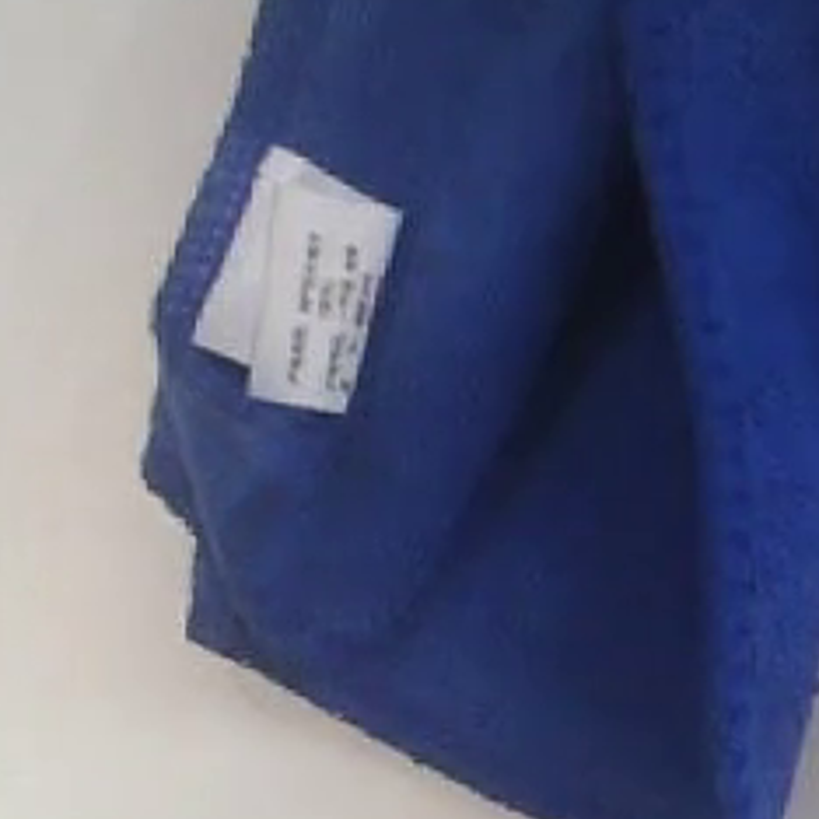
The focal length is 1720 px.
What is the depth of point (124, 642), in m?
0.232
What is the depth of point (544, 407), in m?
0.217
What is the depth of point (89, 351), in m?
0.239
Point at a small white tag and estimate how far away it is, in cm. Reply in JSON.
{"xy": [292, 302], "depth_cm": 20.1}
